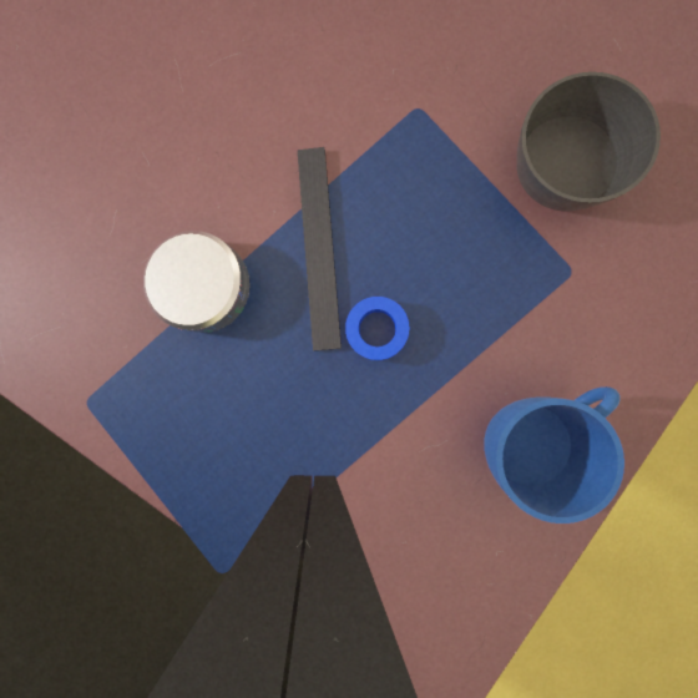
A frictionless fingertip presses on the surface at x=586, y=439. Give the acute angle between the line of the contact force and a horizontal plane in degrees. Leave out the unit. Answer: 6
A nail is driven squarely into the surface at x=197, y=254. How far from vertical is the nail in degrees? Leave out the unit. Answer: 0
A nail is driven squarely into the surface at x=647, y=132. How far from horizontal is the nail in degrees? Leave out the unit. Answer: 7
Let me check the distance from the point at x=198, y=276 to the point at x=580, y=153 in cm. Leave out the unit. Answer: 34.4
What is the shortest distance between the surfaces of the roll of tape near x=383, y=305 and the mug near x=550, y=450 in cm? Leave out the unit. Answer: 9.3
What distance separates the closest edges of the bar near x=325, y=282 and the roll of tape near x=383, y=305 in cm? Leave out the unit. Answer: 0.6
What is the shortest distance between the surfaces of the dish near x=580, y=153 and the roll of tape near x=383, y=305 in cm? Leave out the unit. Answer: 14.3
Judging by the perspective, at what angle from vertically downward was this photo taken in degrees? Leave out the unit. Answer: 5
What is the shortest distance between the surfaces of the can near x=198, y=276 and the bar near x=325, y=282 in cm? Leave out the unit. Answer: 5.3
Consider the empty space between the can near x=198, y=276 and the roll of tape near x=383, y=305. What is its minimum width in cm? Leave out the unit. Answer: 9.3
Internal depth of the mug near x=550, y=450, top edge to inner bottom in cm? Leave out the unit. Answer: 6.2
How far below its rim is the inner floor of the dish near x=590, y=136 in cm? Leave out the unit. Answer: 4.1
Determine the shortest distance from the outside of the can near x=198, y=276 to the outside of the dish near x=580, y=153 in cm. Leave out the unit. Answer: 24.5
